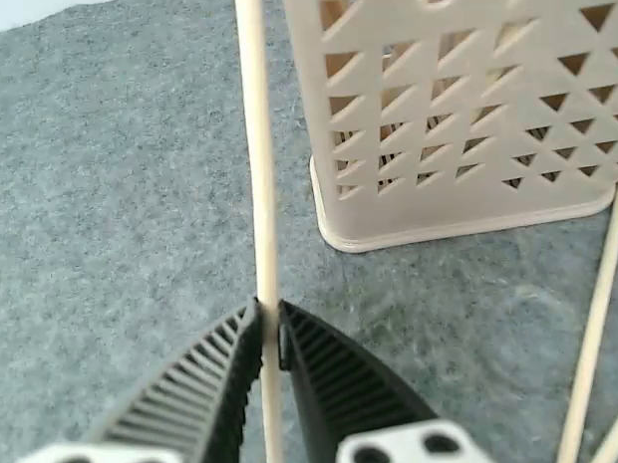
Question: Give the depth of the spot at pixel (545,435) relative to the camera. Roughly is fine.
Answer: 18 cm

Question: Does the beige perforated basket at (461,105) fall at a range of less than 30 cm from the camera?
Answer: Yes

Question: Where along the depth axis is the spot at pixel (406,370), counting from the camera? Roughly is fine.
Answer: 19 cm

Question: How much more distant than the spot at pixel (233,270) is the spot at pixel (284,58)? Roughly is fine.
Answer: 5 cm

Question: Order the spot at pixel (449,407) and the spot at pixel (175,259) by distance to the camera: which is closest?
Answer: The spot at pixel (449,407)

